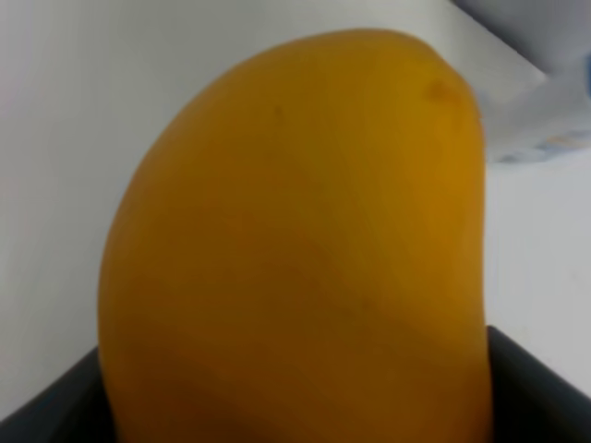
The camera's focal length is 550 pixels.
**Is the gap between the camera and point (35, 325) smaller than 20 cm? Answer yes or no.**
No.

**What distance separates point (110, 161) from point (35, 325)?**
Approx. 10.9 cm.

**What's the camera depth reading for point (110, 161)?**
Approx. 34.7 cm.

